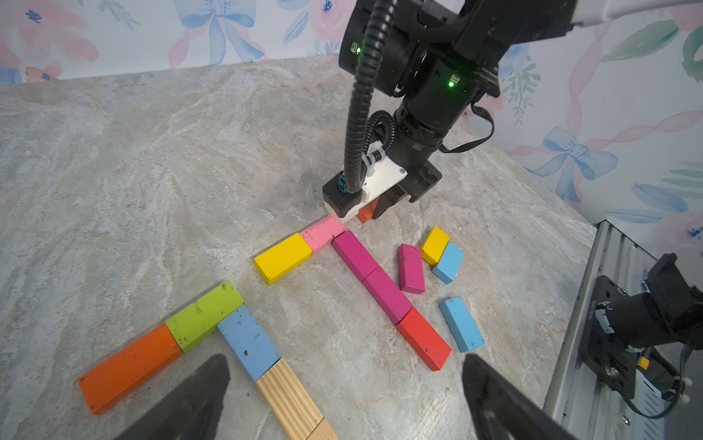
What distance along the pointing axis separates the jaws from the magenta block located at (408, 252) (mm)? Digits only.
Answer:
224
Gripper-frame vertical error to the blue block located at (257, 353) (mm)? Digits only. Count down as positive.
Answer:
113
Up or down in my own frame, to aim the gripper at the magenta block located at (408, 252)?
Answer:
down
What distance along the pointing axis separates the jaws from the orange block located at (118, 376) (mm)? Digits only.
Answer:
58
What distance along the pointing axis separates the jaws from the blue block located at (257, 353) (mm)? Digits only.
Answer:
89
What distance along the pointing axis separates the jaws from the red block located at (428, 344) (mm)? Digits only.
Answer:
127
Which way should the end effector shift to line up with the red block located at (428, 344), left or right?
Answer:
right
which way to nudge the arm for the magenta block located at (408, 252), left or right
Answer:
right
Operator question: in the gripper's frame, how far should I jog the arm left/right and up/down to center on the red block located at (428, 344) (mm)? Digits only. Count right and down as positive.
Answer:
(92, 150)
